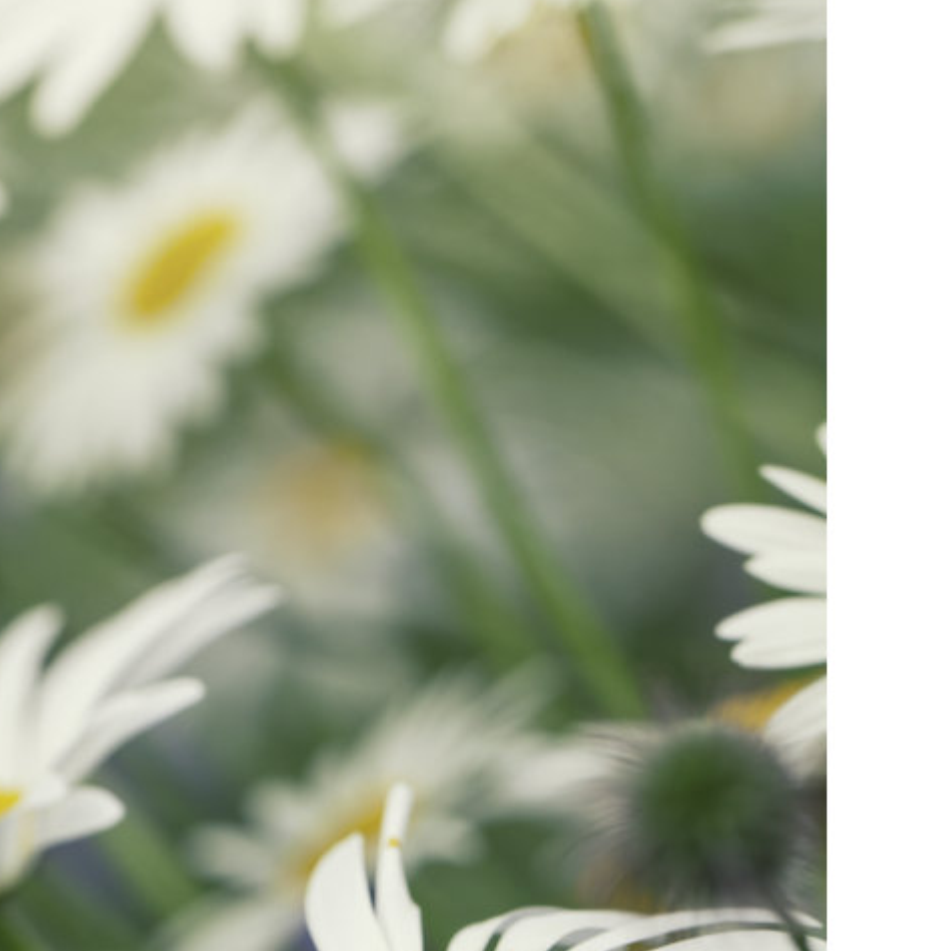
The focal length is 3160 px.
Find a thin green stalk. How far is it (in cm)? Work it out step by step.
Position in the image: (475, 427)
Edges: (279, 65), (623, 713)
Size in the image = √((623 - 279)² + (713 - 65)²) = 734 px
Actual size ≈ 6.5 cm
Depth = focal length · actual size / size in the image = 3160 · 6.5 / 734 = 28.0 cm
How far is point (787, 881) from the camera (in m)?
0.225
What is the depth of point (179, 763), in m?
0.301
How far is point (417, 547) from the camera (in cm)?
29.7
